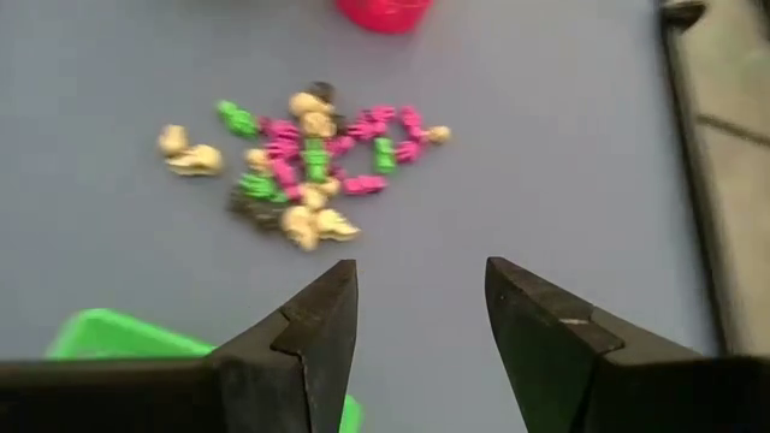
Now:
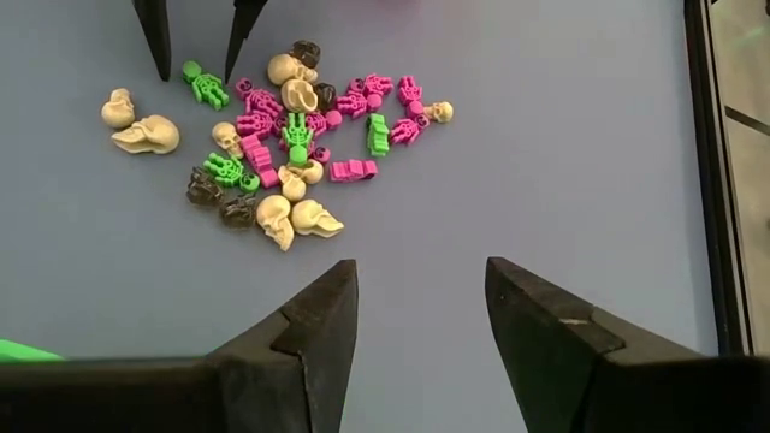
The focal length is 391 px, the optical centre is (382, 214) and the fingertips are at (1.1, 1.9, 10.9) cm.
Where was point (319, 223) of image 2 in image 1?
[335, 228]
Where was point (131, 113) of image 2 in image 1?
[181, 143]
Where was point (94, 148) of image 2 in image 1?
[152, 172]
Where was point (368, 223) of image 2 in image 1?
[380, 228]
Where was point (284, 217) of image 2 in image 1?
[306, 223]
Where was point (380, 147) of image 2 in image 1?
[387, 165]
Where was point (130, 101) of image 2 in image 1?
[180, 134]
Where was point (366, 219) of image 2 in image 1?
[378, 225]
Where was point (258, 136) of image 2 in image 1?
[283, 159]
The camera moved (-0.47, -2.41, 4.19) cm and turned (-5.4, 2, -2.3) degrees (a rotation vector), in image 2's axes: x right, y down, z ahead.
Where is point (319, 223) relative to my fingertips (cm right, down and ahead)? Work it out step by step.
Match in image 1: (335, 228)
Lens distortion: small
Corrected for the turn = (335, 228) rotated by (5.4, -2, 2.3) degrees = (321, 189)
Disparity in y = 189 − 223 = -34 px
Pixels from centre = 189 − 214 = -25 px
Depth = (focal length × move down − pixels from centre × move ahead) ÷ disparity = (391 × (-2.41) − (-25) × 4.19) ÷ (-34) = (-942.31 − (-104.75)) ÷ (-34) = -837.56 ÷ (-34) = 24.6 cm
Right of the camera = (x − centre x) × depth ÷ focal length = (319 − 382) × 24.6 ÷ 391 = -4.0 cm
Down from the camera = (y − centre y) × depth ÷ focal length = (223 − 214) × 24.6 ÷ 391 = 0.6 cm
Offset = (right, down, depth) − fingertips = (-4.0, 0.6, 24.6) − (1.1, 1.9, 10.9) = (-5.1, -1.3, 13.7) cm
Between the fingers? no
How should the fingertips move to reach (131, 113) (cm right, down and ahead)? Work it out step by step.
Match in image 1: (181, 143)
Lens distortion: small
Corrected for the turn = (181, 143) rotated by (5.4, -2, 2.3) degrees = (162, 94)
Disparity in x = 162 − 131 = 31 px
Pixels from centre = 162 − 382 = -220 px
Depth = (focal length × move right − pixels from centre × move ahead) ÷ disparity = (391 × (-0.47) − (-220) × 4.19) ÷ 31 = (-183.77 − (-921.8)) ÷ 31 = 738.03 ÷ 31 = 23.8 cm
Right of the camera ≈ -15.5 cm
Down from the camera ≈ -6.2 cm
Offset = (right, down, depth) − fingertips = (-15.5, -6.2, 23.8) − (1.1, 1.9, 10.9) = (-16.6, -8.1, 12.9) cm
Between the fingers? no
